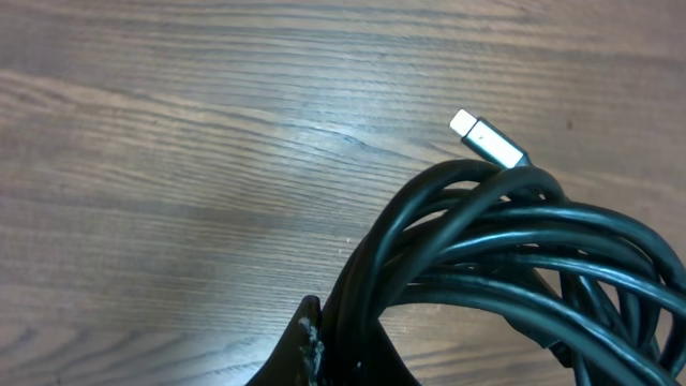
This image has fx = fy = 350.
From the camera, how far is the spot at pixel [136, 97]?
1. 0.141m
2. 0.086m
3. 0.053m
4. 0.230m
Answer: 4. 0.230m
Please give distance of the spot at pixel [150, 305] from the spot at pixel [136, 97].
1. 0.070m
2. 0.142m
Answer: 2. 0.142m
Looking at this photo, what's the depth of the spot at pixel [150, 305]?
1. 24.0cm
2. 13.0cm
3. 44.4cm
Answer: 1. 24.0cm
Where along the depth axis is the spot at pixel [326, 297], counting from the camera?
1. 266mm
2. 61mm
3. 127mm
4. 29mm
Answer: 1. 266mm
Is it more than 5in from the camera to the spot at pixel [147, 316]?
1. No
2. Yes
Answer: 2. Yes
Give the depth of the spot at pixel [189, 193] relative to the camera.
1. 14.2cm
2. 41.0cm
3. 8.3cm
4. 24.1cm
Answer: 4. 24.1cm
